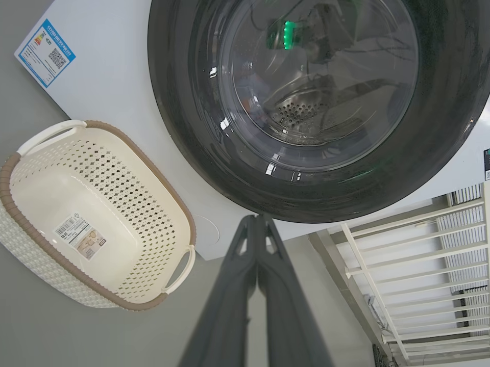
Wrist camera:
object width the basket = 0.276m
